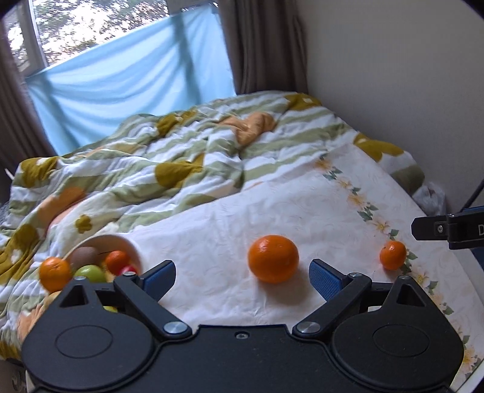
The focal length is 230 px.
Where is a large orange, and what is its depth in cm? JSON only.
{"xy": [273, 258], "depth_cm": 23.3}
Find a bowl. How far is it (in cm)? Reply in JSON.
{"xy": [121, 242], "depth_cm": 28.9}
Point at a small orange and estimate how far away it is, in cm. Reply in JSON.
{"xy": [392, 254], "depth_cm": 22.0}
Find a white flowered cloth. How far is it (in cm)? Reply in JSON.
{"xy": [257, 212], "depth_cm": 33.1}
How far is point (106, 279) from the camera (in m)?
0.241
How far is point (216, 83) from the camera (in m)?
1.305
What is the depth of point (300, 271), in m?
0.258
